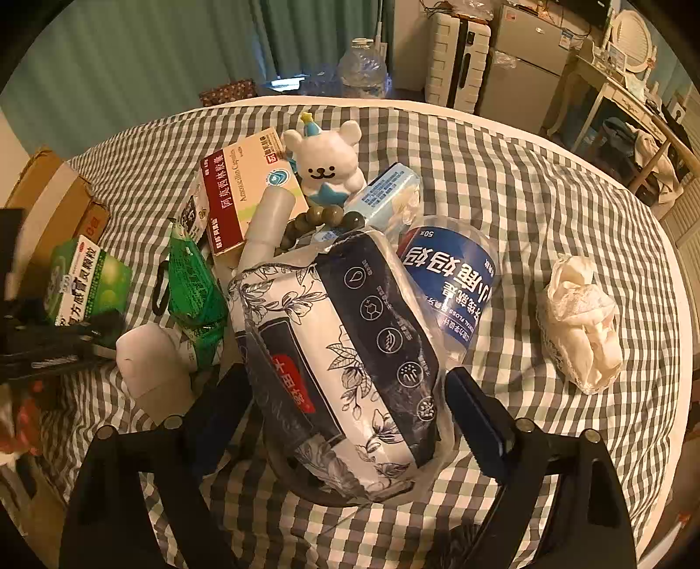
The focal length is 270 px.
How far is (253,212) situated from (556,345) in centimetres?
22.7

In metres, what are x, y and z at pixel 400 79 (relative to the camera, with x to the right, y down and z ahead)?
(0.332, -1.393, 1.325)

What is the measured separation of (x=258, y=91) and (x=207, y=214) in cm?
172.5

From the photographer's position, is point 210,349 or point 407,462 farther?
point 210,349

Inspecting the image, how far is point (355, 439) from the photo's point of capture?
8.0 cm

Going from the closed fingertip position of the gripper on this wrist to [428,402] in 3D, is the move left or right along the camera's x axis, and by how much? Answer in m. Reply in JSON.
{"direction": "right", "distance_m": 0.027}

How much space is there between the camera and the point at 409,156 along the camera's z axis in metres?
0.20

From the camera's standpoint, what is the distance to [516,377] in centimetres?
14.9

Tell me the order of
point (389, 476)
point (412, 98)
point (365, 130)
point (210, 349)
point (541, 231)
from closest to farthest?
point (389, 476)
point (210, 349)
point (541, 231)
point (365, 130)
point (412, 98)

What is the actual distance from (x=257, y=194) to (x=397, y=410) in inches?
6.51

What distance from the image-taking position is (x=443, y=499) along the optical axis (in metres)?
0.13

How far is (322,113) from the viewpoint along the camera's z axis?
228 mm

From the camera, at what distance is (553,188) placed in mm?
181

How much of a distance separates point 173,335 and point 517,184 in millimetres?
302

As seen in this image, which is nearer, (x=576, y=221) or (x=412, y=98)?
(x=576, y=221)

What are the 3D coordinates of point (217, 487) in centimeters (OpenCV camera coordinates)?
(-8.4, 12.4, 12.3)

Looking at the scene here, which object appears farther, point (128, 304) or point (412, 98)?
point (412, 98)

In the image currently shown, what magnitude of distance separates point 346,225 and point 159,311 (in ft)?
0.56

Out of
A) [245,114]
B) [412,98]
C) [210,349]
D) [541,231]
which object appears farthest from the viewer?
[412,98]

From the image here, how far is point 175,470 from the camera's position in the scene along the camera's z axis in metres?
0.05

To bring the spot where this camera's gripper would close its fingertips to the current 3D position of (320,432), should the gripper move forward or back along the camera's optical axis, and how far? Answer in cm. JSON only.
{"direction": "back", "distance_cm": 4.7}

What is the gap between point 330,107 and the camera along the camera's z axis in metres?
0.23

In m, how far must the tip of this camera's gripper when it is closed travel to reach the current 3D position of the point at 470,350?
0.08

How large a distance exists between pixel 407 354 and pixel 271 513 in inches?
5.71

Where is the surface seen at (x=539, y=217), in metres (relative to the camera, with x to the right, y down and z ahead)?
(0.159, -0.064, 0.180)

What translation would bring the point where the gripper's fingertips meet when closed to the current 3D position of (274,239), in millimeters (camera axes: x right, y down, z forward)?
(-46, -69, 25)

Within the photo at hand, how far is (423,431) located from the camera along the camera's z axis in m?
0.08
